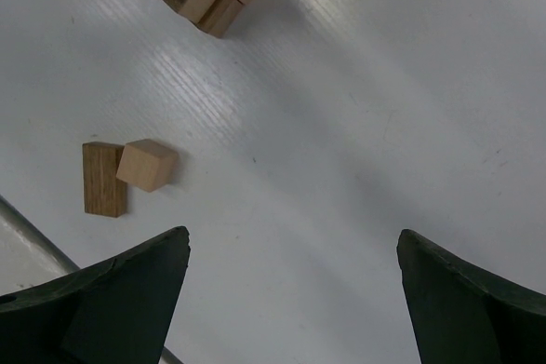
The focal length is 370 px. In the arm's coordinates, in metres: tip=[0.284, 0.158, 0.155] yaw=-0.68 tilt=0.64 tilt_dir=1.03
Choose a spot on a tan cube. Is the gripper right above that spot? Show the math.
Tan cube: at (147, 162)
Where the gripper would land: (319, 170)
Offset right in the picture ≈ -0.127 m
Offset up in the picture ≈ 0.009 m
Picture right, in the arm's axes = (cos(yaw), sin(yaw)) = (cos(-0.68), sin(-0.68)) = (0.778, -0.629)
Picture up, in the arm's axes = (-sin(yaw), cos(yaw)) = (0.629, 0.778)
Move = offset right × picture right + offset up × picture up = -0.127 × (0.778, -0.629) + 0.009 × (0.629, 0.778) = (-0.093, 0.087) m
Goal = tip + move = (0.284, 0.158) + (-0.093, 0.087) = (0.191, 0.245) m
Length of the move = √((-0.093)² + 0.087²) = 0.127 m
Lined up (within 0.02 m)? 0.127 ≥ 0.02, so no
